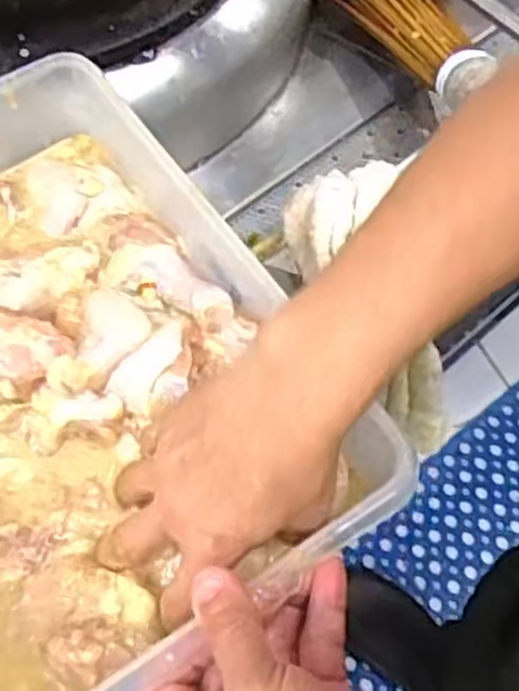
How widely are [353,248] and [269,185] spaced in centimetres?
33.7

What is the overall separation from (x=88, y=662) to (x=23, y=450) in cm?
12.7

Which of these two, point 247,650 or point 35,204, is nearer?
point 247,650

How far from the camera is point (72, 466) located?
0.493 meters

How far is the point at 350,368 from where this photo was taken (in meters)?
0.361

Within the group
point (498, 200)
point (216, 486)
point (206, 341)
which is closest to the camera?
point (498, 200)

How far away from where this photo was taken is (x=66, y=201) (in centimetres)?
54.9

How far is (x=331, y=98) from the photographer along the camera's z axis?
73.5 cm

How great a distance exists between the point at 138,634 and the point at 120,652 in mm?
13

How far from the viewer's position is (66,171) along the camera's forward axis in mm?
565

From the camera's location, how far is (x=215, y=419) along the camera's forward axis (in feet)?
1.302

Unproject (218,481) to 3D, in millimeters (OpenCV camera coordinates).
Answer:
(-19, 61, 394)

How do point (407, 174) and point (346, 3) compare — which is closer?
point (407, 174)

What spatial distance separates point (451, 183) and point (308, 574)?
188 mm

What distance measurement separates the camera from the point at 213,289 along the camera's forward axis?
0.503 meters

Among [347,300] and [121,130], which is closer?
[347,300]

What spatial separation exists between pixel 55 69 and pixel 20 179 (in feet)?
0.270

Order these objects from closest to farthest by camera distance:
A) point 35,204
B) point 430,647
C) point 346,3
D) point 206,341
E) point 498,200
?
1. point 498,200
2. point 206,341
3. point 35,204
4. point 346,3
5. point 430,647

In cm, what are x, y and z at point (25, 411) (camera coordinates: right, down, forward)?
(-13.8, 3.8, 49.4)

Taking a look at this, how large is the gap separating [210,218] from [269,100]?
0.985ft

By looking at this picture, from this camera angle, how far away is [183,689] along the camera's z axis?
378 mm

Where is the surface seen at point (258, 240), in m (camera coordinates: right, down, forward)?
(-0.001, -0.083, 0.657)

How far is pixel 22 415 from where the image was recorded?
494 millimetres
